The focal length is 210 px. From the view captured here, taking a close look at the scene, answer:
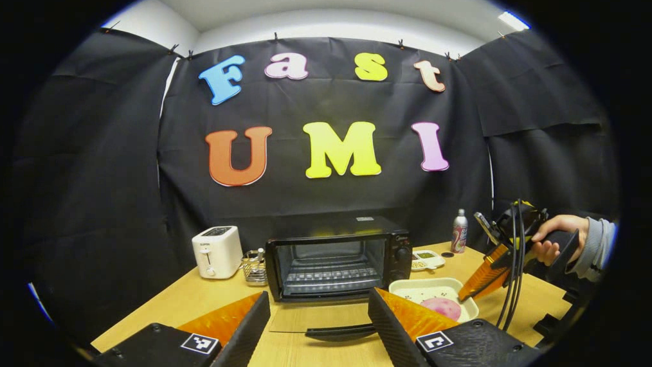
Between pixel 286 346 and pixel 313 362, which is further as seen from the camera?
pixel 286 346

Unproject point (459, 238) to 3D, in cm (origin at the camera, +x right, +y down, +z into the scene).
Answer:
(47.9, 20.6, 59.5)

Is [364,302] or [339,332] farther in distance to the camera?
[364,302]

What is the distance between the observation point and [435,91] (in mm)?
970

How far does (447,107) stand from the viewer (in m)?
0.93

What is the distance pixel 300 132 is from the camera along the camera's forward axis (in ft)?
2.91

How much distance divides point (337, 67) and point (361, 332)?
1.22 m

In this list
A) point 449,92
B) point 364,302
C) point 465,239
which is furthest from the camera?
point 449,92

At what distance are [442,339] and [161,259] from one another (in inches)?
39.75

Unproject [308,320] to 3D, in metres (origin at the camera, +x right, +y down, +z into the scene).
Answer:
(-0.034, 0.321, 0.337)

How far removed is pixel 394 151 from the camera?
908 millimetres

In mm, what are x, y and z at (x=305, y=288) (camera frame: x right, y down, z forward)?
(-47, 277, 421)

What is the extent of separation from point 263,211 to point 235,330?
0.78 meters

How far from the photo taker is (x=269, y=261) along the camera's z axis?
0.39m

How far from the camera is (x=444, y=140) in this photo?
0.92 m

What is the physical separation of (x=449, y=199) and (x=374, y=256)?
64.2 centimetres

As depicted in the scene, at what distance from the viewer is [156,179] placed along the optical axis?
0.69 m

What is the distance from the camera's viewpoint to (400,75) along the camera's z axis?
983 mm

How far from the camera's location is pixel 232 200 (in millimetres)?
804

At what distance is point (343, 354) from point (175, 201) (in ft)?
3.06

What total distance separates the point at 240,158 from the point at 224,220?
31.4 centimetres

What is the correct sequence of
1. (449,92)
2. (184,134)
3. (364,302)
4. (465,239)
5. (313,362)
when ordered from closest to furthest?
1. (313,362)
2. (364,302)
3. (465,239)
4. (184,134)
5. (449,92)
